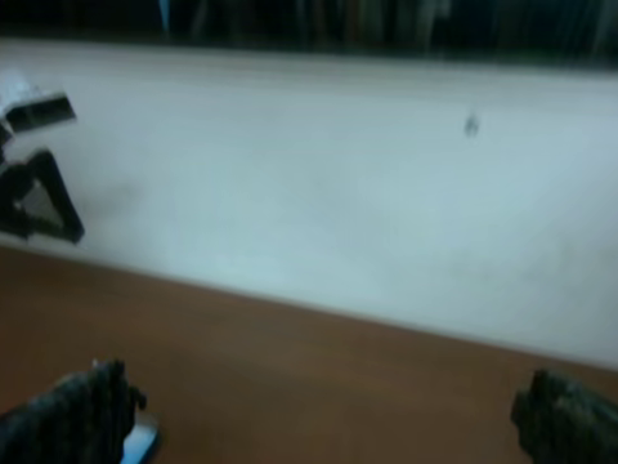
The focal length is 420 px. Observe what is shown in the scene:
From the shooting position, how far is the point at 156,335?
0.672 m

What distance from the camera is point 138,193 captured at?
727mm

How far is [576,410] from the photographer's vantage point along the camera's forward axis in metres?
0.073

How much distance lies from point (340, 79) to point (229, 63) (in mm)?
156

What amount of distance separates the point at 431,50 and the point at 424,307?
0.373 m

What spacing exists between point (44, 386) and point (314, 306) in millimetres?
404

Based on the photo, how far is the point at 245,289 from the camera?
0.752 metres

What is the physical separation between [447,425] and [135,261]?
1.998 feet

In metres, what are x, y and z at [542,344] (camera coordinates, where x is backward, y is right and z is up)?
(-0.614, 0.356, -0.171)

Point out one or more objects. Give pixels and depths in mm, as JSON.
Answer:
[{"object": "white wall", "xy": [412, 221], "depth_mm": 588}]

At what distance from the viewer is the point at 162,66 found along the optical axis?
60.3 centimetres

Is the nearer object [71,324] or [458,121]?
[458,121]

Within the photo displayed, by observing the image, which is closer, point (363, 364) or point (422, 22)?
point (422, 22)

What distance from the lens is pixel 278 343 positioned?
2.147 feet

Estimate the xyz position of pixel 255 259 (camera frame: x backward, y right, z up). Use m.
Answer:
(-0.713, -0.089, -0.047)

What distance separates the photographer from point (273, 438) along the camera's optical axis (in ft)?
1.678

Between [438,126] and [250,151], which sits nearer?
[438,126]

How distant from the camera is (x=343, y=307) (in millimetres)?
701
